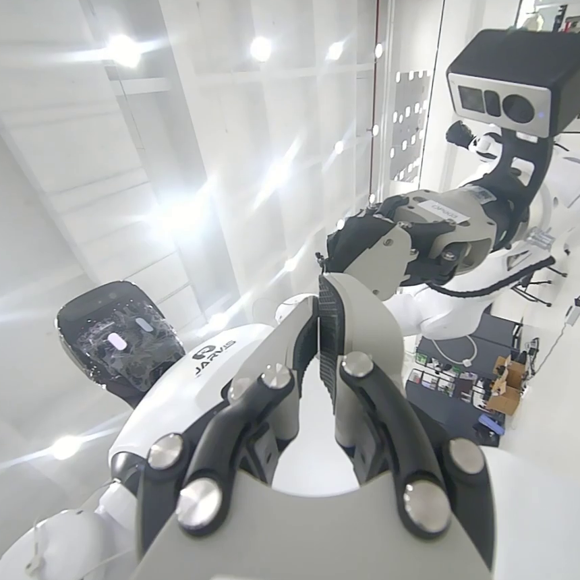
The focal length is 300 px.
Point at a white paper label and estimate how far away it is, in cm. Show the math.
Location: (434, 206)
Edge pixels: (422, 201), (463, 222)
Size in the image = sqrt((463 - 422)^2 + (222 - 201)^2) = 46 px
Actual size: about 3.6 cm
Depth = focal length * actual size / size in the image = 300 * 3.6 / 46 = 23.5 cm
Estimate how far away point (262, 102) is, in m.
4.850
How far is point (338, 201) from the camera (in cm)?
687.8
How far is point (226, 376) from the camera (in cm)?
39.5
